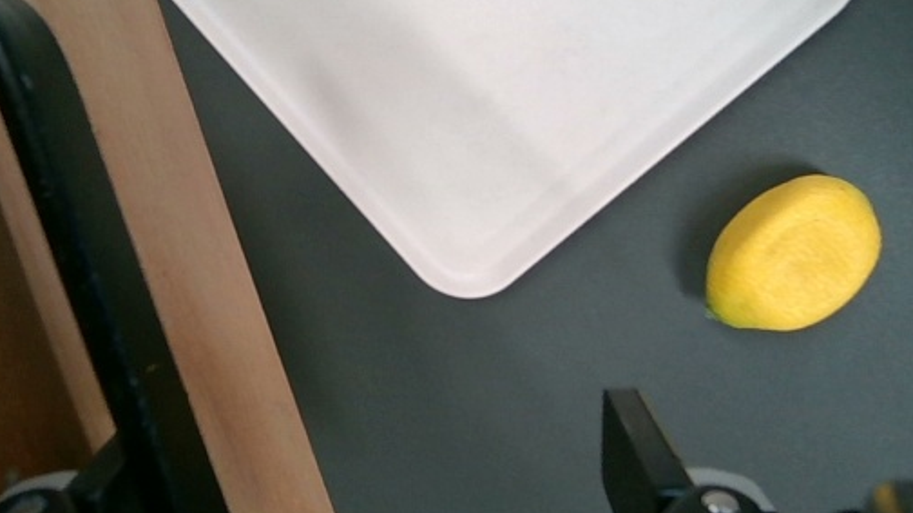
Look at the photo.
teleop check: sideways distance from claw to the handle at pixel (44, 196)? 5.0 cm left
